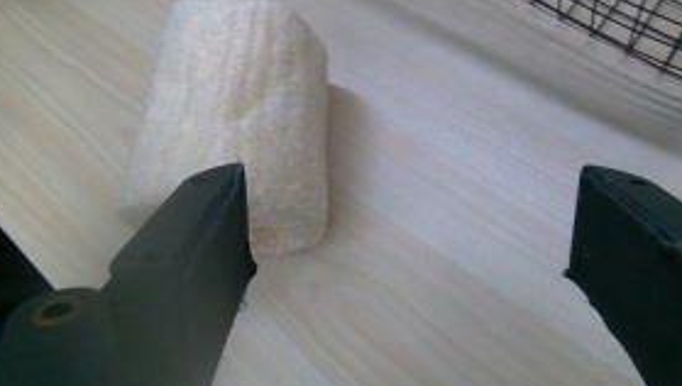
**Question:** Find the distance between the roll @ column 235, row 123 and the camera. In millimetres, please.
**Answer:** The z-distance from the camera to the roll @ column 235, row 123 is 161 millimeters.

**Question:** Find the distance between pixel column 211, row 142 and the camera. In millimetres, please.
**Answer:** The z-distance from the camera to pixel column 211, row 142 is 156 millimeters.

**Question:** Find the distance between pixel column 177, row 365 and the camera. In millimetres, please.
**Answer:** The z-distance from the camera to pixel column 177, row 365 is 69 millimeters.

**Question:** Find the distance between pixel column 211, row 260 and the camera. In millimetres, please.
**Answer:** The z-distance from the camera to pixel column 211, row 260 is 80 millimeters.

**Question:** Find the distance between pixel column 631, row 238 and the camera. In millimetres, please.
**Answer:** The z-distance from the camera to pixel column 631, row 238 is 81 millimeters.

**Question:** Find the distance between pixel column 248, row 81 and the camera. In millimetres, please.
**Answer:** The z-distance from the camera to pixel column 248, row 81 is 167 millimeters.

